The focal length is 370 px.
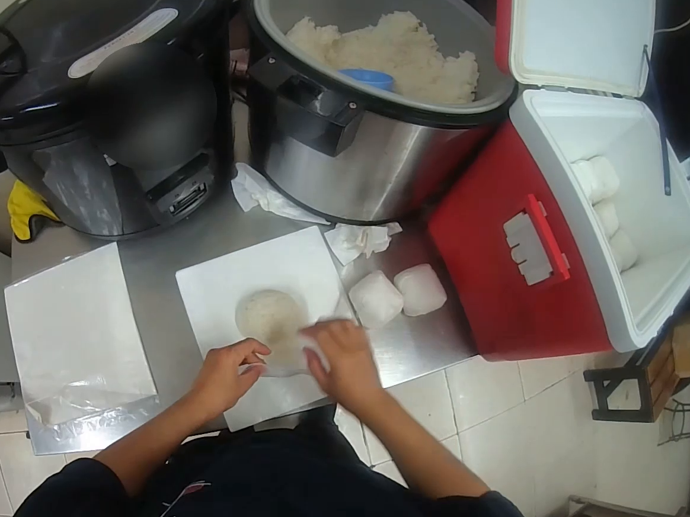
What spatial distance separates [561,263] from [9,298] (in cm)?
84.2

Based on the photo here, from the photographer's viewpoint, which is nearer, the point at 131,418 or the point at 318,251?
the point at 131,418

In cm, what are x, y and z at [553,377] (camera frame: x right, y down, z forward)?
(107.9, 54.7, 155.0)

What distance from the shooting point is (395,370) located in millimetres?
592

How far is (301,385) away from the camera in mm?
537

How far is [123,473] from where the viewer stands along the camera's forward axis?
268 millimetres

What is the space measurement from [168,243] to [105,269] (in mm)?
118

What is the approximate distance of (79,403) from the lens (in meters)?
0.431

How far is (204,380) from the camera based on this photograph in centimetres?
38.6

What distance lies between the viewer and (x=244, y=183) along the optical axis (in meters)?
0.562

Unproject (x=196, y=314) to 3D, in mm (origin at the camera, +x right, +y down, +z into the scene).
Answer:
(-233, 87, 538)

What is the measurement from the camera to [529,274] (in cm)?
42.1

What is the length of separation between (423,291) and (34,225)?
2.315 ft

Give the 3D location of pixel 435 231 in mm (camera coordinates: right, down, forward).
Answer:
(163, -51, 646)

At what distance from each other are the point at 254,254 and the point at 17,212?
47.0 centimetres

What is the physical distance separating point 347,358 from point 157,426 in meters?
0.228

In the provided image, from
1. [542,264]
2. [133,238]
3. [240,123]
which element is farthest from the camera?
[240,123]

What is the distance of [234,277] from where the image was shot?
57.4cm

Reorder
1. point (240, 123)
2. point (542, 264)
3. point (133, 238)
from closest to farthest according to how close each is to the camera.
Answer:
point (542, 264) → point (133, 238) → point (240, 123)

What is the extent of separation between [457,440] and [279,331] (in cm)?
121.9

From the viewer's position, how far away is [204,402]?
36.9 cm

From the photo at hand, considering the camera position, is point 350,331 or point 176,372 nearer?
point 350,331

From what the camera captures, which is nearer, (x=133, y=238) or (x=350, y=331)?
(x=350, y=331)
